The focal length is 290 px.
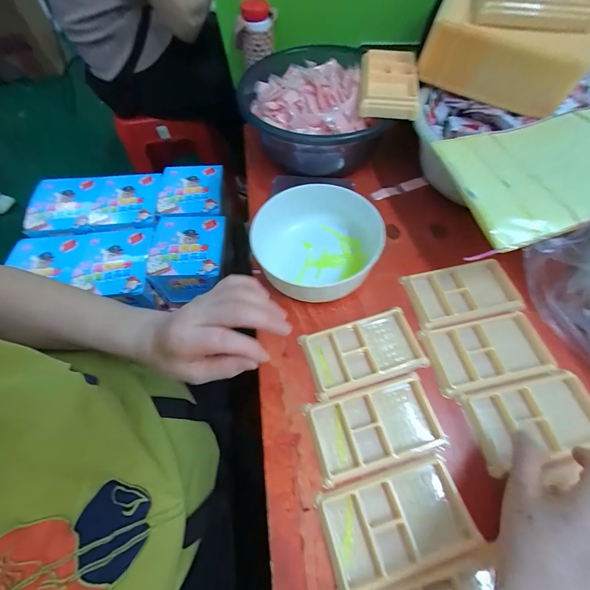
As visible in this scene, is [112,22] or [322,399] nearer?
[322,399]

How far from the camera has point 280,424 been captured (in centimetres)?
31.8

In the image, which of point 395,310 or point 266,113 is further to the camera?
point 266,113

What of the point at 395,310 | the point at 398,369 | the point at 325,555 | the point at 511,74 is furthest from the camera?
the point at 511,74

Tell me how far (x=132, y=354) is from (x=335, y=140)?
0.36 m

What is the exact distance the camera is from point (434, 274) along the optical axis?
0.39 metres

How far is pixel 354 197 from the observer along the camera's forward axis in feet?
1.27

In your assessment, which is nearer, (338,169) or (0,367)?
(0,367)

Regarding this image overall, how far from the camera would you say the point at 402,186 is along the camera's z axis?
18.79 inches

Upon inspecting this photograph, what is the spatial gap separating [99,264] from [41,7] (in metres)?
2.33

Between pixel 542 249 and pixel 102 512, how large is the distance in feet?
1.65

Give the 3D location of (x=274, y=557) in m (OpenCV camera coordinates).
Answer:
(-0.019, 0.244, 0.266)

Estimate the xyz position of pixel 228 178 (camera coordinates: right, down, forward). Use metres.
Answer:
(-0.301, -0.526, 1.292)

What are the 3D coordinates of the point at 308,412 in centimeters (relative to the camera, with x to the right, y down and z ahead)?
(1.5, 13.0, 31.5)

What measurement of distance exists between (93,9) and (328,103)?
0.73m

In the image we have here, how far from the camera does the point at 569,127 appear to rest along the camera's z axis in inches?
14.87

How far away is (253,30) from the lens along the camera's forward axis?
47.9 centimetres

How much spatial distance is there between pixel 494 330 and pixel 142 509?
42.1 cm

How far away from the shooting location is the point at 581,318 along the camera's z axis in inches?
13.34

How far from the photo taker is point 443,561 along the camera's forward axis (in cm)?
25.2

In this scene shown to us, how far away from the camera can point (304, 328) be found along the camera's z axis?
36.6 centimetres

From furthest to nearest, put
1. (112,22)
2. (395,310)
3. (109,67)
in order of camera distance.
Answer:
(109,67) > (112,22) > (395,310)

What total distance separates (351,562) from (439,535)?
91mm
